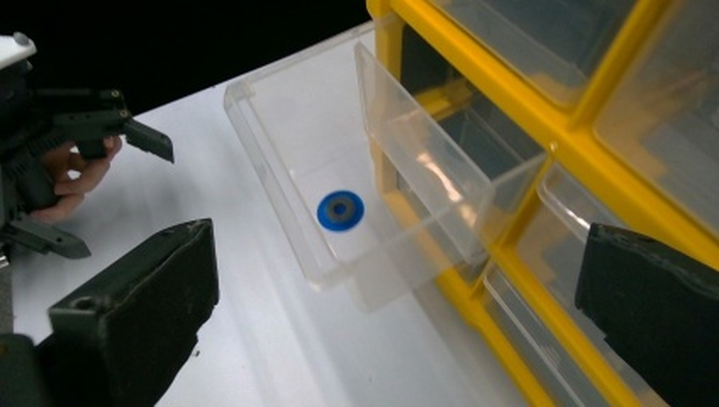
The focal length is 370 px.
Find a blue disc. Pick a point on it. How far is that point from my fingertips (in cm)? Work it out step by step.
Where the fingertips would meet: at (388, 225), depth ≈ 11.2 cm
Blue disc: at (339, 209), depth ≈ 22.7 cm
Forward = object depth - fingertip depth = 22.7 - 11.2 = 11.5 cm
Right of the fingertips ≈ -2.0 cm
Down from the fingertips ≈ -0.3 cm
Distance = sqrt(forward^2 + right^2 + down^2) = sqrt(11.5^2 + (-2.0)^2 + (-0.3)^2) = 11.7 cm
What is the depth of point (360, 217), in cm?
22.7
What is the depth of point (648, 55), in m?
0.108
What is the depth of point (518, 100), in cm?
14.5
